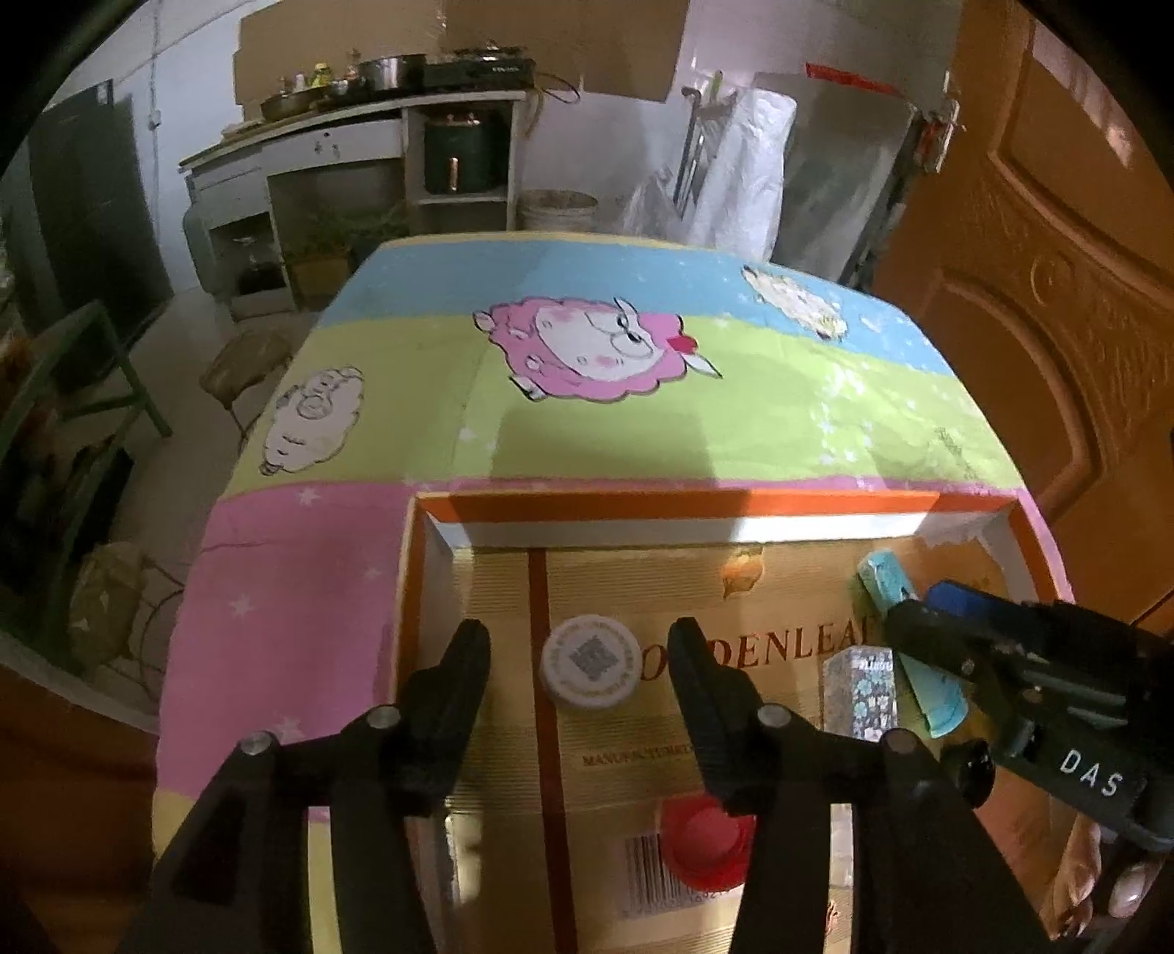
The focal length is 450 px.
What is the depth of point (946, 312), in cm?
54.2
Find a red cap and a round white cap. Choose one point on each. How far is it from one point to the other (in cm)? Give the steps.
Red cap: pixel (703, 842), depth ≈ 9.5 cm
Round white cap: pixel (588, 654), depth ≈ 12.4 cm
Difference in the image plane ≈ 5.8 cm
Depth difference = 12.4 − 9.5 = 2.9 cm
Total distance = √(difference in the image plane² + depth difference²) = √(5.8² + 2.9²) = 6.5 cm
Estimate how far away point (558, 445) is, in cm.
18.9
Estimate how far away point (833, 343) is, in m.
0.279
